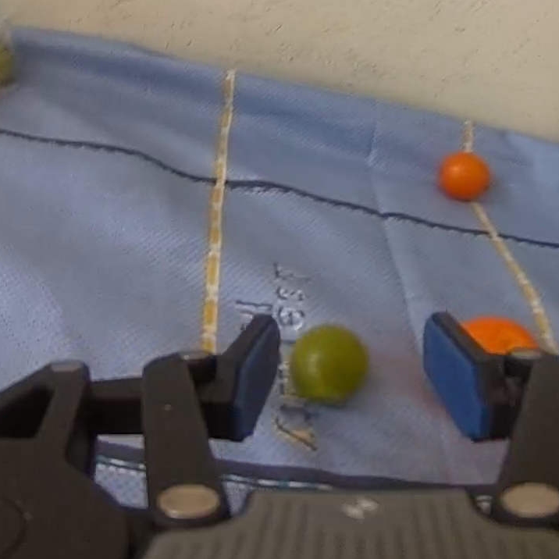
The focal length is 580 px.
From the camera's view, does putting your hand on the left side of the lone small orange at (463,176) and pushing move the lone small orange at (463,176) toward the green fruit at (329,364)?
no
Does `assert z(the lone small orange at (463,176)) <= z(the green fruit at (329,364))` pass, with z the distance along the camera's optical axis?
no
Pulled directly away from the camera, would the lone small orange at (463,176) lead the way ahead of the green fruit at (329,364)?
yes
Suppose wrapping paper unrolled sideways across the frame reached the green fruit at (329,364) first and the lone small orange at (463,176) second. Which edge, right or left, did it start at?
left
